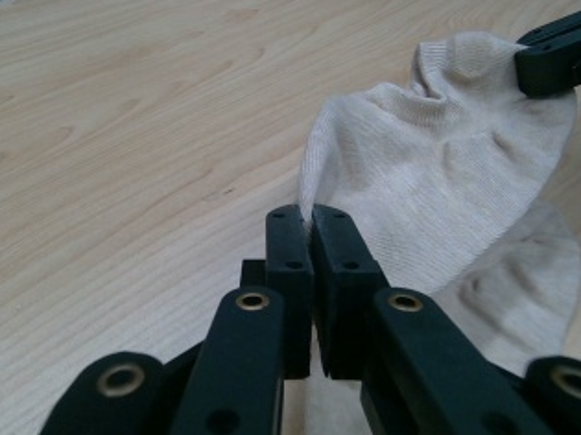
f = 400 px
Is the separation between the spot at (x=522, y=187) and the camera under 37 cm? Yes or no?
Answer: yes
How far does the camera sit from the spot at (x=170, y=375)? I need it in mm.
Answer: 62 mm
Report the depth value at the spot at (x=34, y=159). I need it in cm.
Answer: 23.8 cm
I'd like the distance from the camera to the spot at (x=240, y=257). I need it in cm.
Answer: 20.2 cm
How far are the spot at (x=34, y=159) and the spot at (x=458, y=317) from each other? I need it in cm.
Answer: 25.4 cm
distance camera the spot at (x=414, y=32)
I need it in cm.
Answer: 37.3 cm
